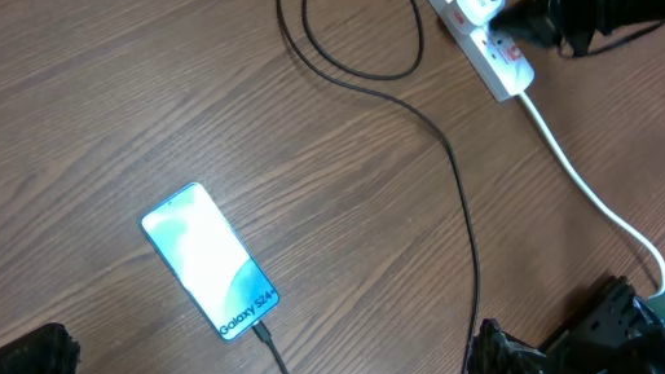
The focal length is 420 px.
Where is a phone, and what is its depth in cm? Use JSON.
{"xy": [186, 228], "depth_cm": 44.3}
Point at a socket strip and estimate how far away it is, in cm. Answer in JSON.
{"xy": [497, 57], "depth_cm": 55.9}
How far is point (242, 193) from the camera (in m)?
0.470
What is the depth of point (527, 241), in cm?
55.5
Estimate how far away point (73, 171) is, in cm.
43.1
